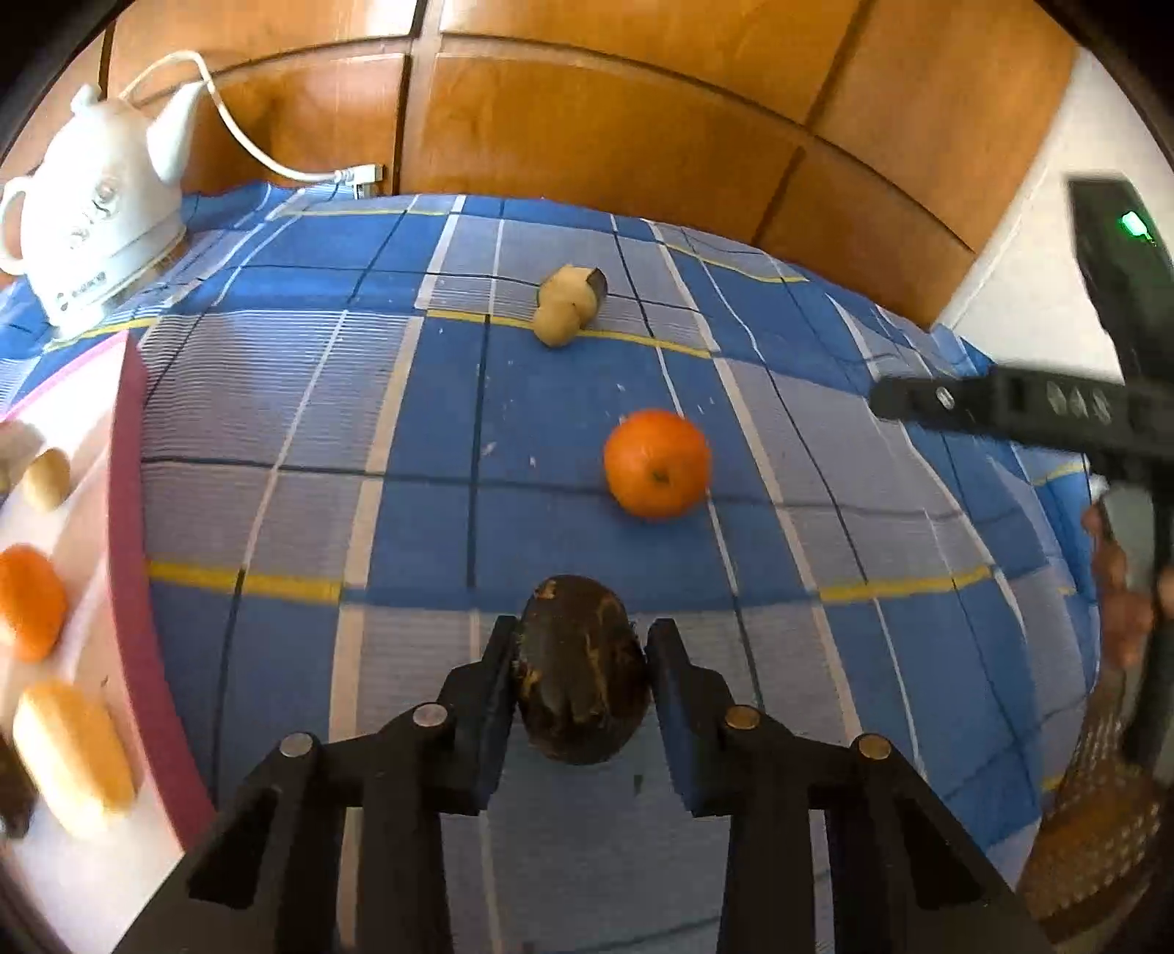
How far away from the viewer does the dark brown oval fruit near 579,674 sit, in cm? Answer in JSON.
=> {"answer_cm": 9.1}
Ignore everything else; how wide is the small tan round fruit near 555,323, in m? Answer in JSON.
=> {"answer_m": 0.024}
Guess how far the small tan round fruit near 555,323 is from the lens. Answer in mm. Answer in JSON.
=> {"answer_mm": 212}
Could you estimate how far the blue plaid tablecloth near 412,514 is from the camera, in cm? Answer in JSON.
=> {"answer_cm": 14.7}
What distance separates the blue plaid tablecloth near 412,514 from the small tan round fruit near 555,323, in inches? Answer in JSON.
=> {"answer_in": 4.9}
